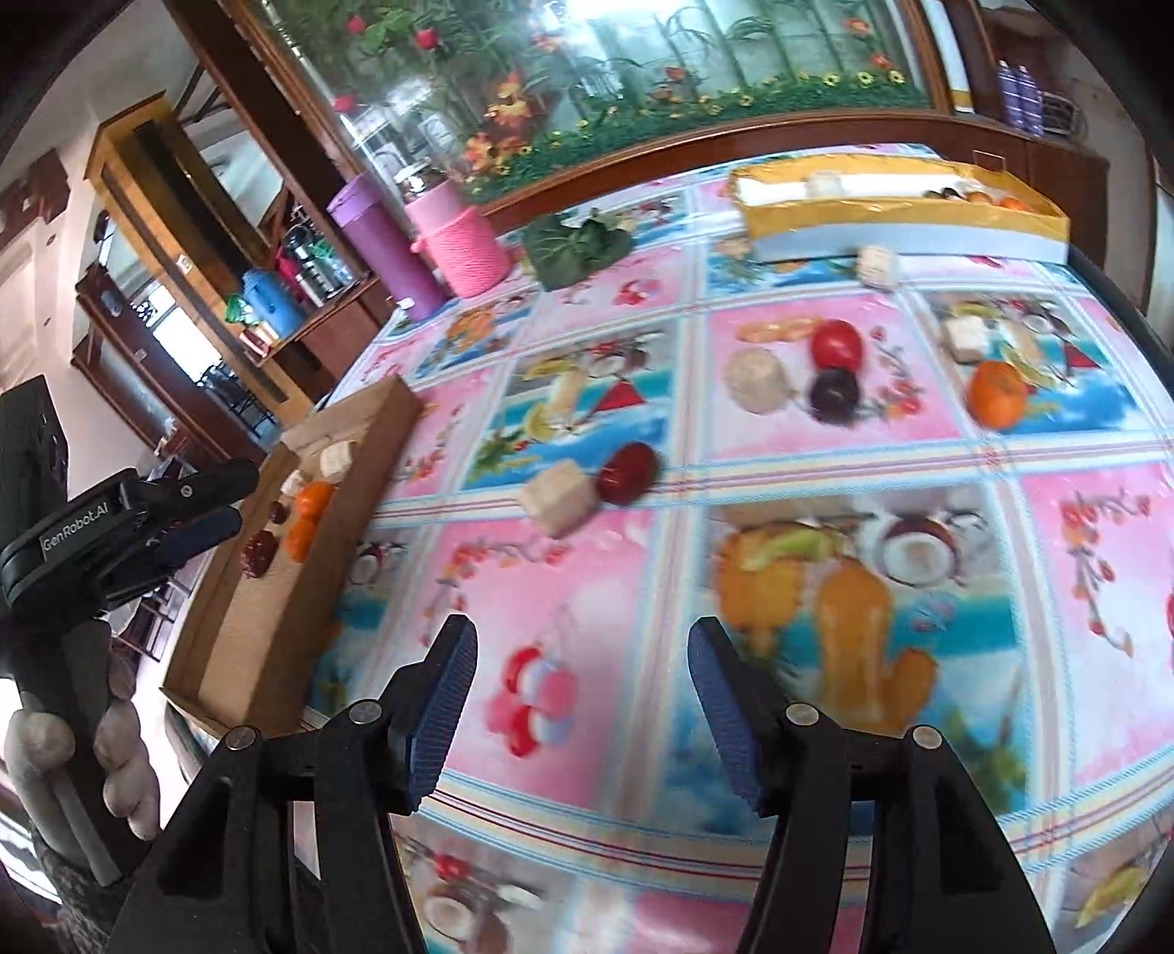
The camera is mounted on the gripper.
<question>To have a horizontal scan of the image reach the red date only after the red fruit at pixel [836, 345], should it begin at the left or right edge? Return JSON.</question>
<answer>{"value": "right"}</answer>
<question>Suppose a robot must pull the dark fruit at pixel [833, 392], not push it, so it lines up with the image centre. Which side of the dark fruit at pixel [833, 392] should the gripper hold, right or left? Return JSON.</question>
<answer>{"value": "left"}</answer>
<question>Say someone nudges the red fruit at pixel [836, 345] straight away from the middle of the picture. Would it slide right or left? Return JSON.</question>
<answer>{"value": "right"}</answer>
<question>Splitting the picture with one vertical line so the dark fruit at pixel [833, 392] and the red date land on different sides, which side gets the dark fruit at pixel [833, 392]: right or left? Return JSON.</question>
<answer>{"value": "right"}</answer>
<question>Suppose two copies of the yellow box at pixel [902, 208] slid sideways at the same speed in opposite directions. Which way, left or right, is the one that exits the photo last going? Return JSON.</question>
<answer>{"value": "left"}</answer>
